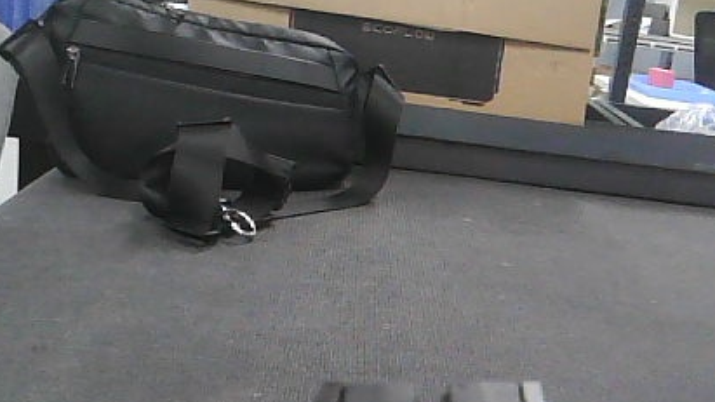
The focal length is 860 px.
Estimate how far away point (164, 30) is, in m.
0.77
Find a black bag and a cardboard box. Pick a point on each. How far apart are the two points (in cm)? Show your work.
Black bag: at (178, 110), depth ≈ 76.3 cm
Cardboard box: at (475, 7), depth ≈ 92.2 cm
Offset in the image plane ≈ 30.2 cm
Depth offset = 92.2 − 76.3 = 15.9 cm
Distance = √(offset in the image plane² + depth offset²) = √(30.2² + 15.9²) = 34.1 cm
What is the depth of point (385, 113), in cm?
80.8
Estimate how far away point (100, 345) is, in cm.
47.8
